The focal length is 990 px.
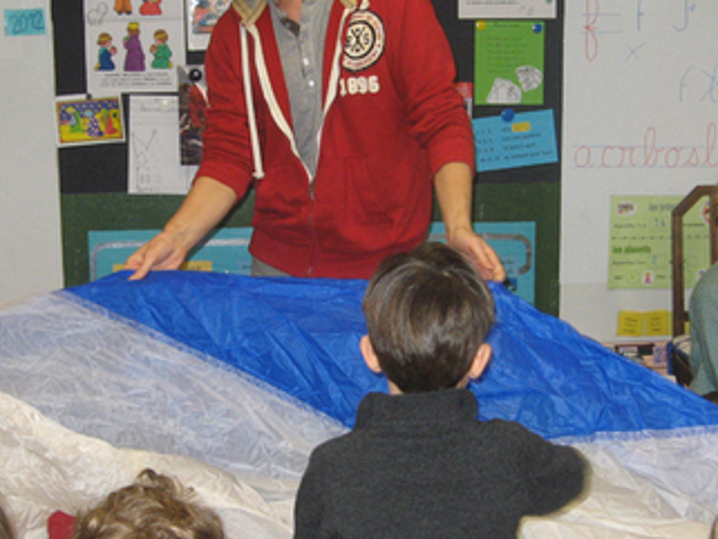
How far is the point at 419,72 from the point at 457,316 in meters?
1.05

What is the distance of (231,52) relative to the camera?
2.21 metres

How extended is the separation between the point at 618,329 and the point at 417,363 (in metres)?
2.29

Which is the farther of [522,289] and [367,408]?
[522,289]

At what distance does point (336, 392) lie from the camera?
174 cm

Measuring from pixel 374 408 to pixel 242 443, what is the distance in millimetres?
640

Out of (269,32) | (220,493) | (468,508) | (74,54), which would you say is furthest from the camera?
(74,54)

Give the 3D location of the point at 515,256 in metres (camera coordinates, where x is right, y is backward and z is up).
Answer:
(0.51, -3.23, 0.04)

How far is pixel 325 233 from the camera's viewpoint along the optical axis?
216 cm

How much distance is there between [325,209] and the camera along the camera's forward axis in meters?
2.14

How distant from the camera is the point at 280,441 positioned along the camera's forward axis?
1.70 m

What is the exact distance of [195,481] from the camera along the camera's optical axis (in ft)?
5.04

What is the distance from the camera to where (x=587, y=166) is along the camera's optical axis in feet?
10.6

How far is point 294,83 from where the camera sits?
2.17 m

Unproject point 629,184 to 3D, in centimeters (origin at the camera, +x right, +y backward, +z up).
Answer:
(88, -324, 27)

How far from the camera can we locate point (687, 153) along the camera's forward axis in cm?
325

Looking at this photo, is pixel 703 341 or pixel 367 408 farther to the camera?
pixel 703 341

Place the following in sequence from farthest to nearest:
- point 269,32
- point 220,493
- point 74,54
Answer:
point 74,54
point 269,32
point 220,493

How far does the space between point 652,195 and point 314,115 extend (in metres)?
1.51

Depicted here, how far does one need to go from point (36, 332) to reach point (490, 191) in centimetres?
177

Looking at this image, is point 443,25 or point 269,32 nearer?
point 269,32

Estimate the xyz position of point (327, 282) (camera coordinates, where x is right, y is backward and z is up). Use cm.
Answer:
(-6, -190, -3)

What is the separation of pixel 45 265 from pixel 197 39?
0.87 metres
